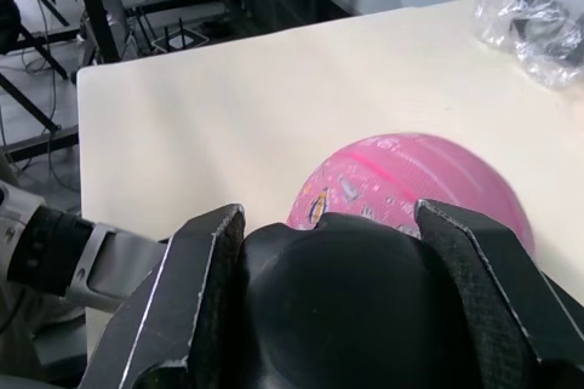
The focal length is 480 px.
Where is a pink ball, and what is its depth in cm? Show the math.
Pixel: (376, 178)
Edge pixels: (310, 176), (516, 197)
Apparent span = √((516 − 310)² + (197 − 176)²) = 207 px
Real span ≈ 13.8 cm
Distance = focal length × real span / apparent span = 480 × 13.8 / 207 = 32.0 cm
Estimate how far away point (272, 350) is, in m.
0.07
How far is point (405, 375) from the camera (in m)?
0.07
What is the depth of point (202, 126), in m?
0.62
